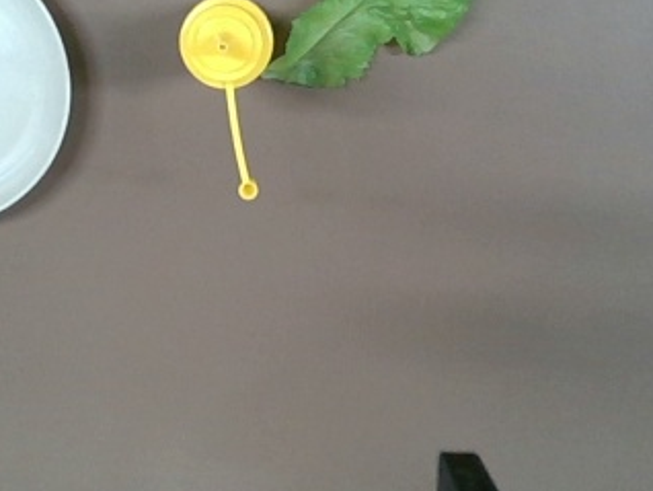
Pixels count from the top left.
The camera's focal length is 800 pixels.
Prompt: Is it the surface at (179,485) or the yellow squeeze bottle at (222,38) that's closer to the camera? Reply in plain English.
Response: I'd say the yellow squeeze bottle at (222,38).

Prompt: In this image, is the surface at (557,175) over 0.3 metres away from the camera? Write 1 for yes and 0 for no.
Response: 1

Prompt: the depth at the surface at (87,204)? Round it. Reply in plain English.
Response: Maybe 0.56 metres.

Prompt: what is distance between the surface at (231,150) and the yellow squeeze bottle at (222,38)
Round it. Reply in plain English.
Response: 0.18 metres

Prompt: Find the depth of the surface at (578,157). Round it. Reply in plain English.
Response: Approximately 0.57 metres.

Prompt: Tell me the distance between the surface at (302,101) and the surface at (177,17). Round it. Reply in plain English.
Response: Close to 0.10 metres.

Prompt: Give me the depth of the surface at (177,17). Round it. Reply in plain English.
Response: 0.52 metres.

Prompt: depth of the surface at (302,101)
Round it. Reply in plain English.
Response: Looks like 0.55 metres.

